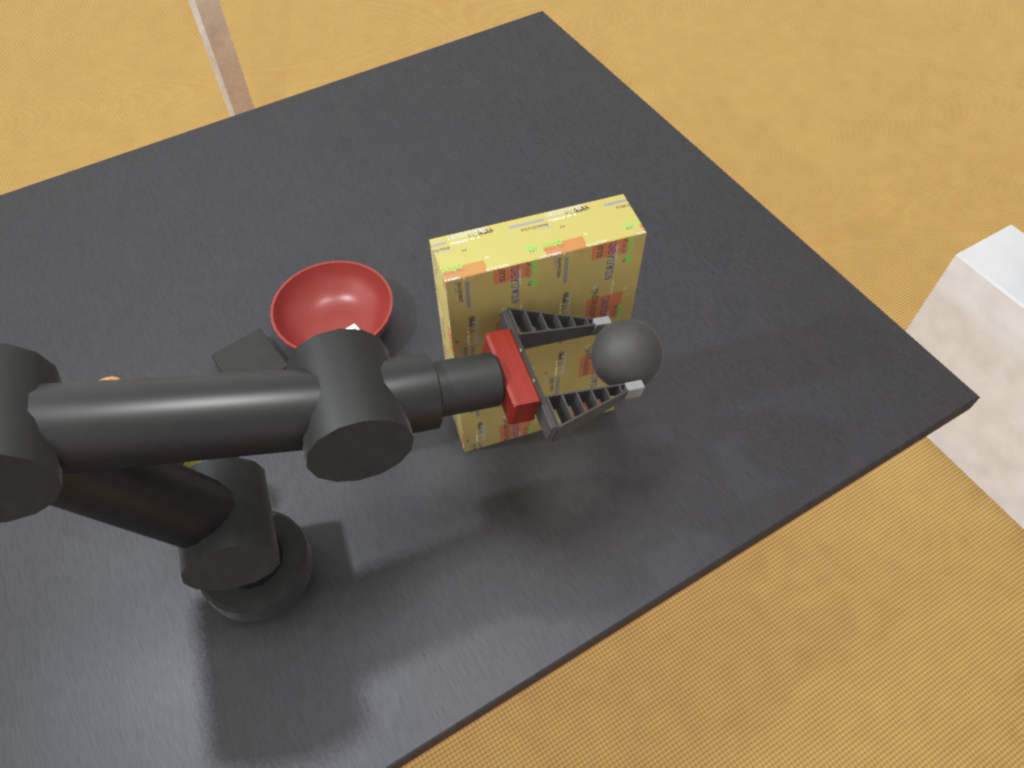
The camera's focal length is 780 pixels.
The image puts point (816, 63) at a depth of 284.3cm.
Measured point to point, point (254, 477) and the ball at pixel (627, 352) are 36.7cm apart.
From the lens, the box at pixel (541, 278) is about 70.2cm away.
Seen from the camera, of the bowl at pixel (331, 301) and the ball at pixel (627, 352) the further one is the bowl.
